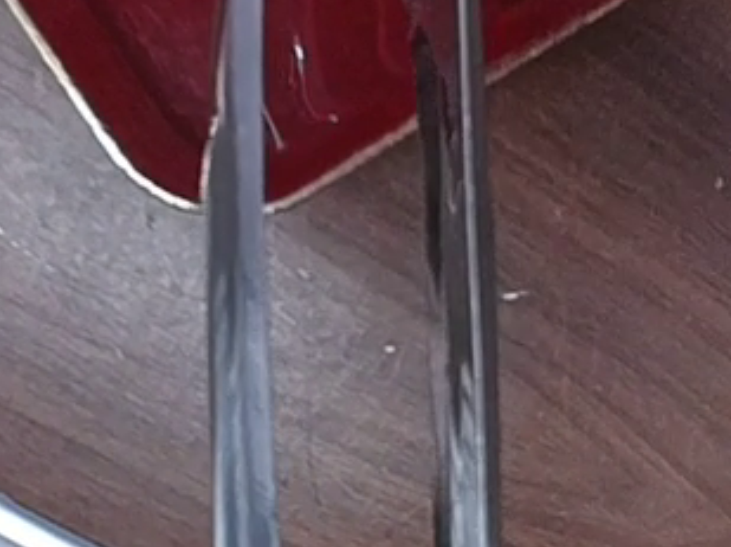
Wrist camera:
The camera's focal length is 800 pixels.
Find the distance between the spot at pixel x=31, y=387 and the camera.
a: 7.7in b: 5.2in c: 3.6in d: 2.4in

a

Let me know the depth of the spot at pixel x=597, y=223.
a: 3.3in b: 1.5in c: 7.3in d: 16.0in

c

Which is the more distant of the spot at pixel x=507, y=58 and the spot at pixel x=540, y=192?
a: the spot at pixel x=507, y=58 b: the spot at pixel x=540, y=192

b

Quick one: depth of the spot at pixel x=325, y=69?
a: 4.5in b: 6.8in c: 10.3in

b

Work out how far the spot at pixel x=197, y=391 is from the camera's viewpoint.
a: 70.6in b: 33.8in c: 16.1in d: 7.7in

d

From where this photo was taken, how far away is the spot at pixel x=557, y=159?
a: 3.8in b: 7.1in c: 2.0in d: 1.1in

b

